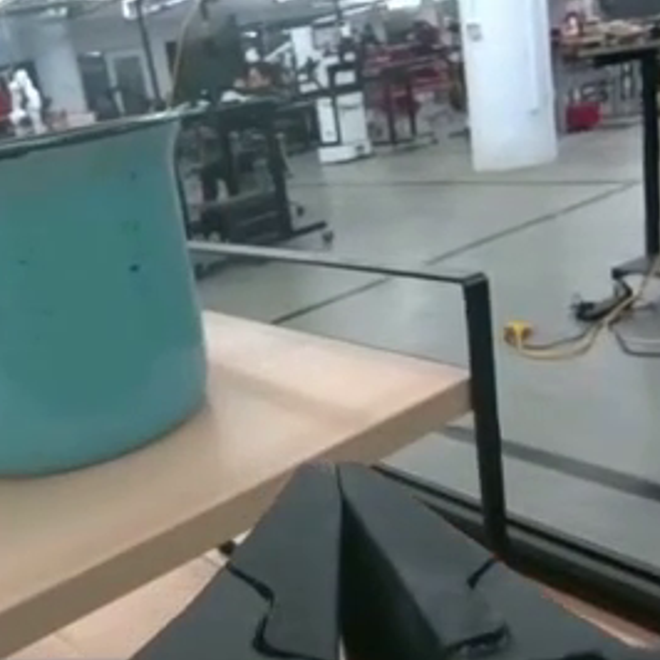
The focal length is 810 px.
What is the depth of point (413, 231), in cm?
463.2
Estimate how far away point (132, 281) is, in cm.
23.6
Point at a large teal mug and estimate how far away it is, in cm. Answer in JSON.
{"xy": [23, 229], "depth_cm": 21.7}
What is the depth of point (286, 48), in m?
4.80
